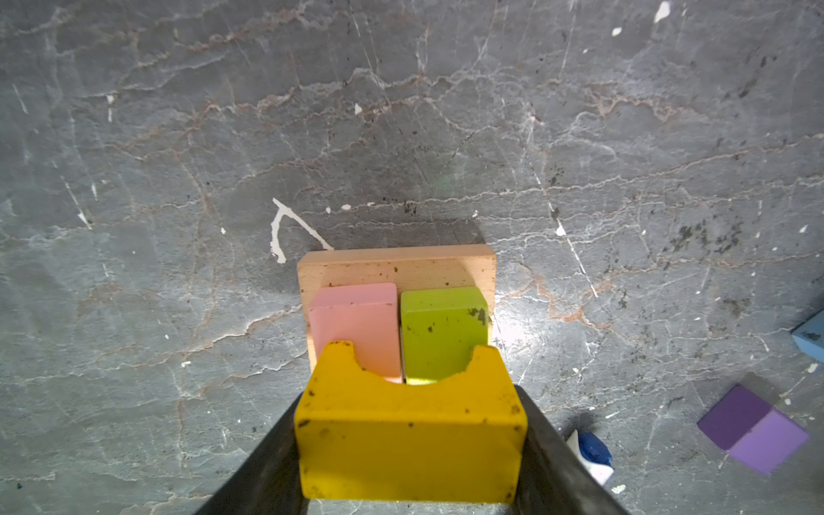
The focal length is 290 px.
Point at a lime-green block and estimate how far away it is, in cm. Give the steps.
Position in the image: (444, 317)
Opposite edges: (402, 338), (489, 332)
Size in pixels = √((489 - 402)² + (338 - 332)²) = 87 px
Actual size ≈ 3.0 cm
Distance = focal length × actual size / size in pixels = 290 × 3.0 / 87 = 10.0 cm
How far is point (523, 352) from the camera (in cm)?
13.7
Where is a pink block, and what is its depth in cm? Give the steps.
Position in the image: (353, 313)
Opposite edges: (312, 337), (398, 332)
Size in pixels = √((398 - 312)² + (337 - 332)²) = 86 px
Actual size ≈ 2.9 cm
Distance = focal length × actual size / size in pixels = 290 × 2.9 / 86 = 9.8 cm
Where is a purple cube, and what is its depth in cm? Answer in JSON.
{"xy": [748, 428], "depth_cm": 13.8}
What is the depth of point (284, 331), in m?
0.130
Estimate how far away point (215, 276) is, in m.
0.122
